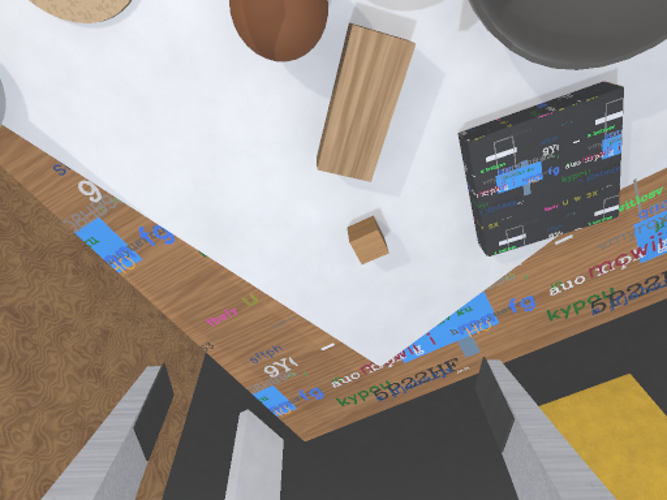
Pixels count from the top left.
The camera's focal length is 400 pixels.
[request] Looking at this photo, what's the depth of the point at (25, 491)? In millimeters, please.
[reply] 437mm.
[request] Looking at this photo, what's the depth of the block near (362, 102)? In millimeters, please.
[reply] 262mm.
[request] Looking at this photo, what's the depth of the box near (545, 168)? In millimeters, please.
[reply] 298mm.
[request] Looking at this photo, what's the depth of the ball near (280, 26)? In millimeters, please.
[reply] 213mm.
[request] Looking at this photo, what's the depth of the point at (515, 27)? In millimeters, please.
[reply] 244mm.
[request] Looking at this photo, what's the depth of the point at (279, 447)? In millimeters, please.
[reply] 1948mm.
